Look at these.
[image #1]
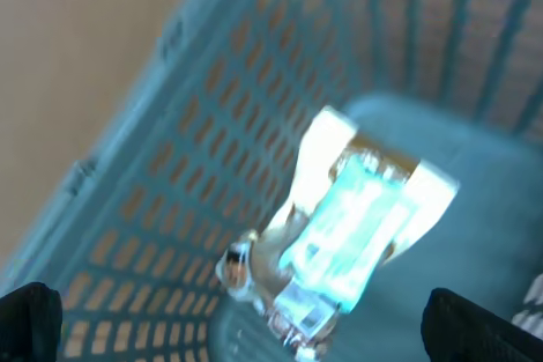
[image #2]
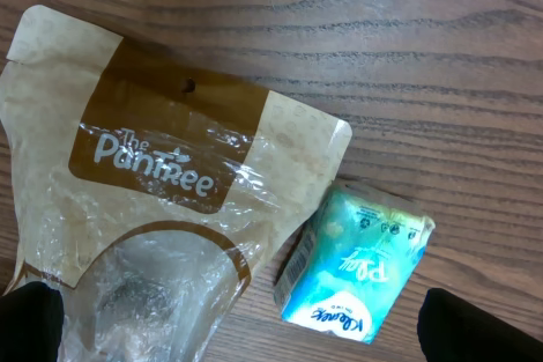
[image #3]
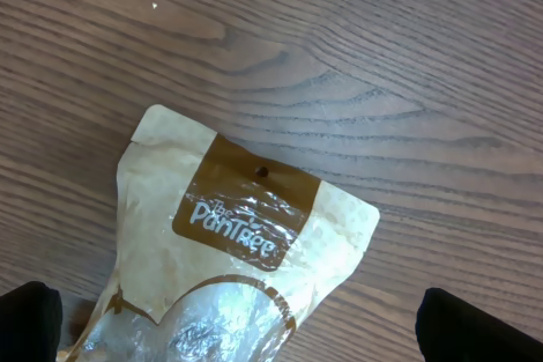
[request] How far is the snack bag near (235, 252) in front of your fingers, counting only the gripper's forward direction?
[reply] 4.1 inches.
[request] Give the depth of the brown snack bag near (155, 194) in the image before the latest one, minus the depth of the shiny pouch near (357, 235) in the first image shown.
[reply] -7.0 inches.
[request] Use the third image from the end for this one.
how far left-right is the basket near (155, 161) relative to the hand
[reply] 2.2 inches to the left.
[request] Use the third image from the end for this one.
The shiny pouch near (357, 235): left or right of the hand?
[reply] Right.
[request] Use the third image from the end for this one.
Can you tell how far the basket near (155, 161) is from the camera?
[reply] 10.1 inches.
